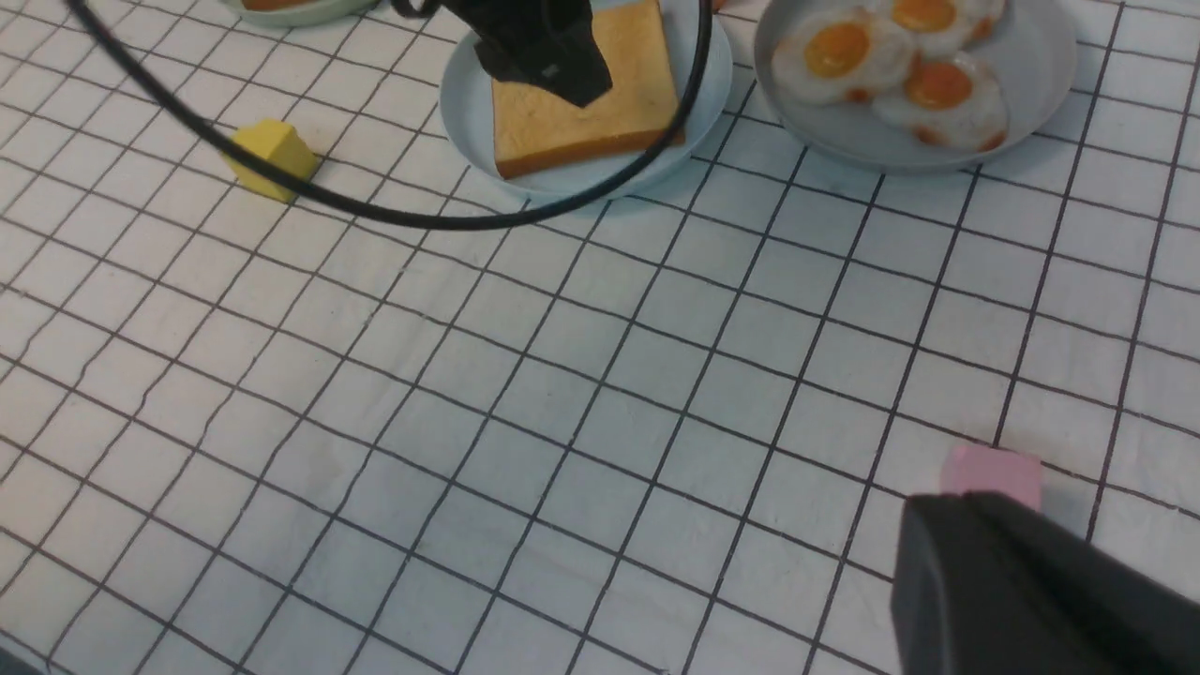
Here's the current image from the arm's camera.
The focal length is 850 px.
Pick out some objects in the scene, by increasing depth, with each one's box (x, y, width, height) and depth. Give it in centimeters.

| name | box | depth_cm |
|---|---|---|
| pink block | [941, 445, 101, 65] | 37.3 |
| fried egg | [872, 52, 137, 100] | 50.6 |
| gray plate | [754, 0, 322, 172] | 51.9 |
| fried egg | [772, 7, 146, 98] | 52.6 |
| yellow block | [223, 119, 95, 83] | 52.8 |

